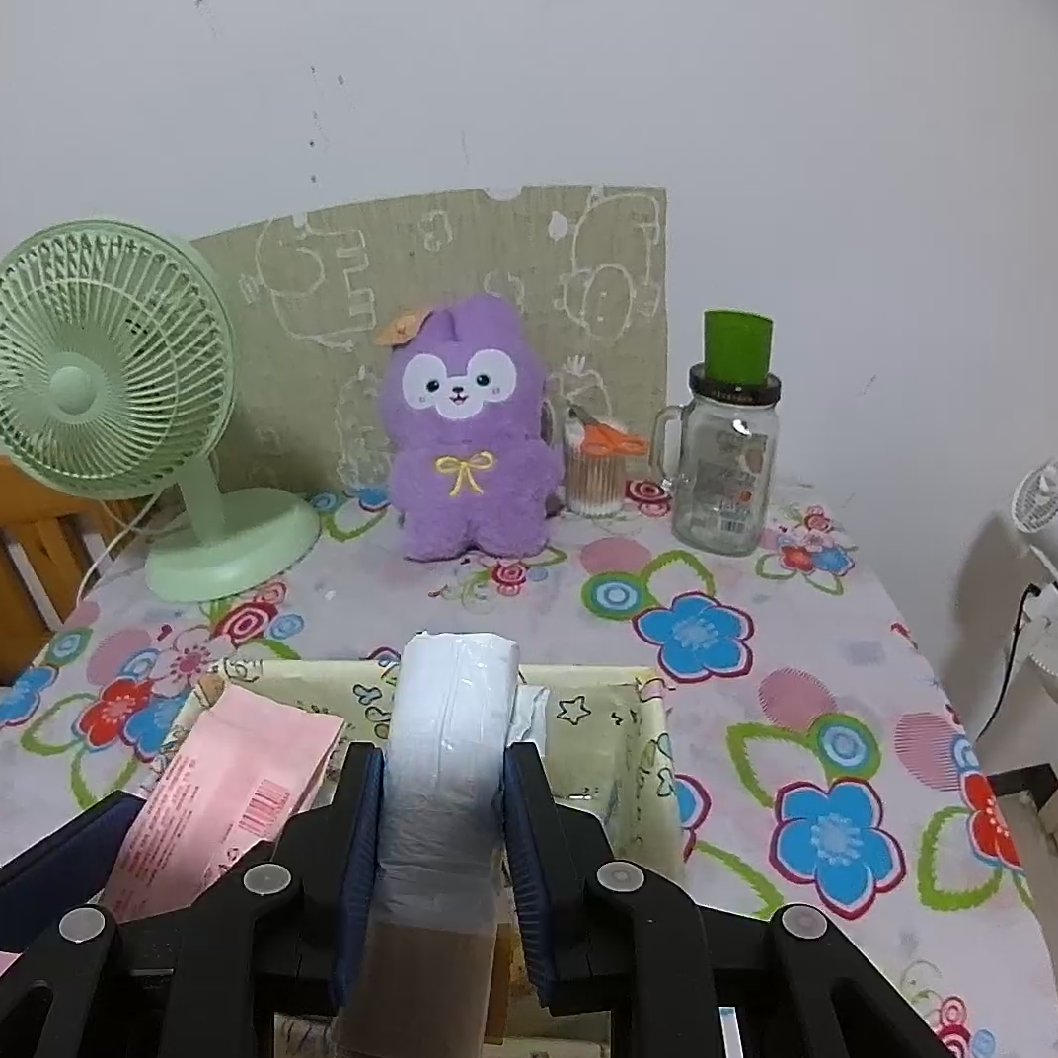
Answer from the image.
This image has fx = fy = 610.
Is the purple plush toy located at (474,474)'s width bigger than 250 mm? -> nope
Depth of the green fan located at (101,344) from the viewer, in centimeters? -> approx. 31.8 cm
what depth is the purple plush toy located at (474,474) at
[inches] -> approx. 17.7 in
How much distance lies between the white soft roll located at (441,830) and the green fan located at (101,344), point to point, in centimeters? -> approx. 36.6 cm
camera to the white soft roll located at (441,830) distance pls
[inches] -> approx. 4.3 in
